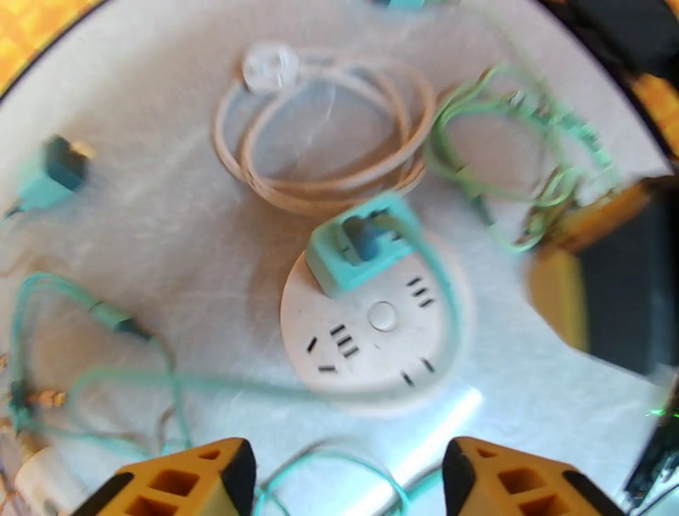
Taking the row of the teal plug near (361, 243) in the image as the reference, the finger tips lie below it.
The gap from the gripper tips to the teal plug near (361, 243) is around 7 centimetres.
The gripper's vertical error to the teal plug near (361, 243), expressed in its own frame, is 4 centimetres up.
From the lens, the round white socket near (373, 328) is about 17 centimetres away.
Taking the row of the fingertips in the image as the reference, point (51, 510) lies below it.
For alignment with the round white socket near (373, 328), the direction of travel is right.
